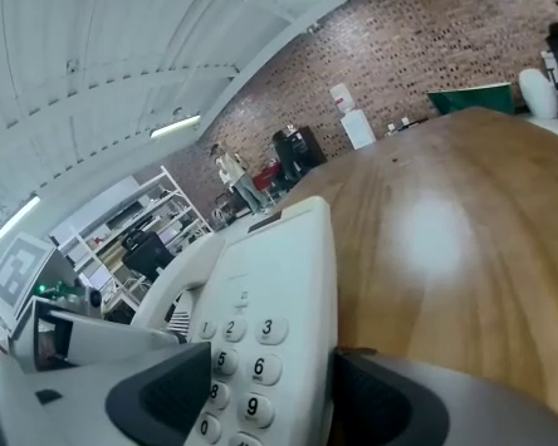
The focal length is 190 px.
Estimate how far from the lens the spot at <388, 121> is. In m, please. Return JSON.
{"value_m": 2.64}

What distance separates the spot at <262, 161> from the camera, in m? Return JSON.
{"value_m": 4.21}

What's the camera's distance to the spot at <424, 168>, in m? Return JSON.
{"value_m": 0.24}

